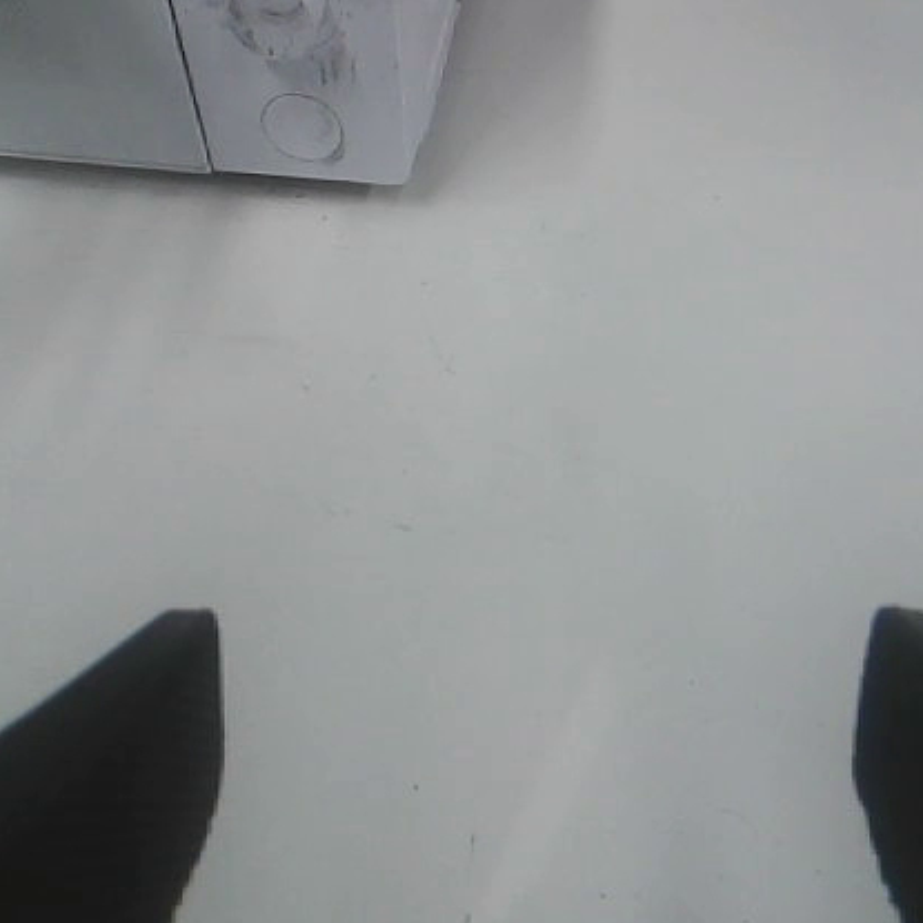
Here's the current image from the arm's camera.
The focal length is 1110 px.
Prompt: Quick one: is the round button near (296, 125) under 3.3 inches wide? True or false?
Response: true

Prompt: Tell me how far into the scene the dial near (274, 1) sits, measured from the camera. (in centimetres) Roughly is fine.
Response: about 43 centimetres

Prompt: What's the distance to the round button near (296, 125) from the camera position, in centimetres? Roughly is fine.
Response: about 50 centimetres

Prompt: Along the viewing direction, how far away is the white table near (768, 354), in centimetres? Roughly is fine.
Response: about 48 centimetres

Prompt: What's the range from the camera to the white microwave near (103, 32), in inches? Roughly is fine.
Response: about 19 inches

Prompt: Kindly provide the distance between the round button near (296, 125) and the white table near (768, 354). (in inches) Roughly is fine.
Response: about 9 inches

